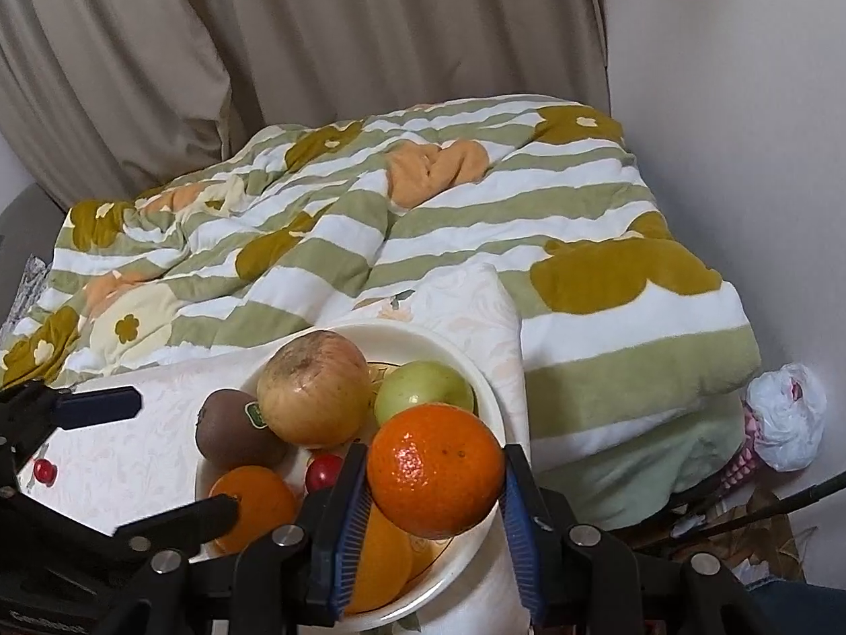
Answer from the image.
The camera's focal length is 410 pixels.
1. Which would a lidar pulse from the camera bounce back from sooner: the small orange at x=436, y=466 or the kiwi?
the small orange
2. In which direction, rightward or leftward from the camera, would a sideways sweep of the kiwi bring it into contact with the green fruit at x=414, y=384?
rightward
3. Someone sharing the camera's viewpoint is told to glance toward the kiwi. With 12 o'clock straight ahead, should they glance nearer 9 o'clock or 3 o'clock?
9 o'clock
